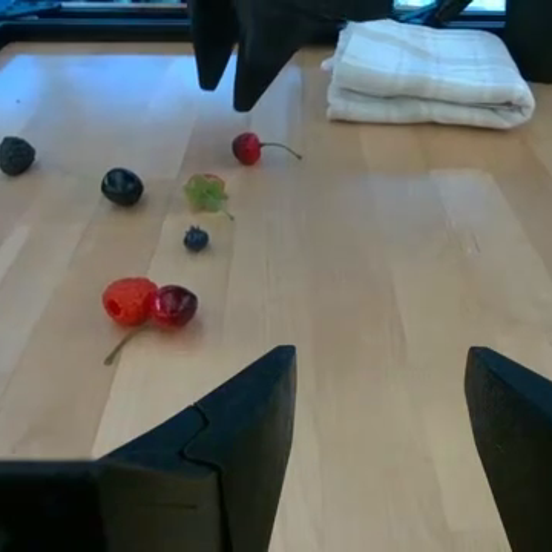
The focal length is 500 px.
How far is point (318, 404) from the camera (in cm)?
22.3
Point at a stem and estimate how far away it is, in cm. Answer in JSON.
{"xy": [131, 335], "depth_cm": 24.8}
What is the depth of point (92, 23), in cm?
57.2
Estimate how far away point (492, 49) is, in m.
0.48
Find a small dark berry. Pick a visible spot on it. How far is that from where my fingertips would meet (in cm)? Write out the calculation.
Where the fingertips would meet: at (384, 368), depth ≈ 11.0 cm
Small dark berry: at (16, 152), depth ≈ 34.9 cm
Forward = object depth - fingertip depth = 34.9 - 11.0 = 23.9 cm
Right of the fingertips ≈ -23.9 cm
Down from the fingertips ≈ -11.1 cm
Distance = sqrt(forward^2 + right^2 + down^2) = sqrt(23.9^2 + (-23.9)^2 + (-11.1)^2) = 35.6 cm
